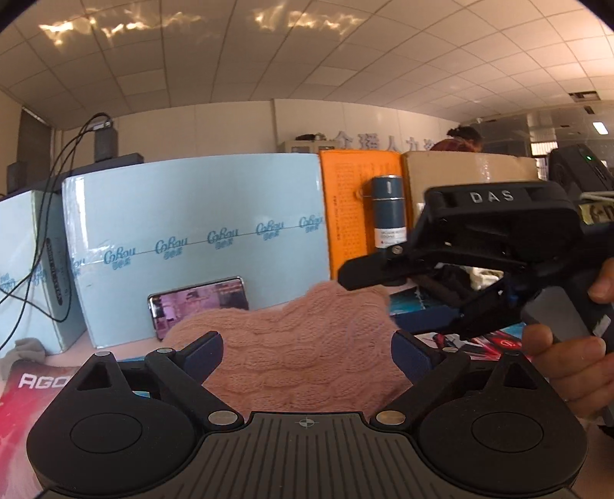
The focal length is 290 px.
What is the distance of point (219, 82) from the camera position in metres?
3.010

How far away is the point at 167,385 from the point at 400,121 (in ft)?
18.245

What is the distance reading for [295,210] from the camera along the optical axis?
53.5 cm

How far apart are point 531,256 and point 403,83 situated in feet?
14.587

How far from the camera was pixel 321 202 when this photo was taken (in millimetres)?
565

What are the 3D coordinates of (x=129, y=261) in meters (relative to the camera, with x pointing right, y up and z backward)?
(-0.279, 0.004, -0.386)

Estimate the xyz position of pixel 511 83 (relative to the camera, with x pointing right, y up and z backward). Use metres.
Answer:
(2.992, 2.675, -2.773)

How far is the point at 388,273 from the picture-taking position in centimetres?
13.8

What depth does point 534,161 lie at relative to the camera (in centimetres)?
57.1

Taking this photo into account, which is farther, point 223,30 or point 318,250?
point 223,30

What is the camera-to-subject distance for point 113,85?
2.250 metres

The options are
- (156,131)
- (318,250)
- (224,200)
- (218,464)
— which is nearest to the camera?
(218,464)

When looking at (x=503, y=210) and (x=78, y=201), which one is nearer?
(x=503, y=210)

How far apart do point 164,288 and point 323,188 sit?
0.358 m

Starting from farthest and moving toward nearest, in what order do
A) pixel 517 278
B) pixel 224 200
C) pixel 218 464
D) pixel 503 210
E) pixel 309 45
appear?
1. pixel 309 45
2. pixel 224 200
3. pixel 517 278
4. pixel 503 210
5. pixel 218 464

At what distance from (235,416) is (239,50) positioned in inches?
129.13

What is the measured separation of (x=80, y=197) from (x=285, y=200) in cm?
36.4

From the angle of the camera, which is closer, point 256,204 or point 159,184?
point 159,184

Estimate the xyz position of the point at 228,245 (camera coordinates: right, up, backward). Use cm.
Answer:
(-13.6, 3.2, -47.1)

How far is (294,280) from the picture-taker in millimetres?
550

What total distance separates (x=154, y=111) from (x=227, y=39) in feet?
6.408

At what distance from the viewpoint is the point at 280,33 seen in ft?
6.897

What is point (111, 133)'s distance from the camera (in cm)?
39.5
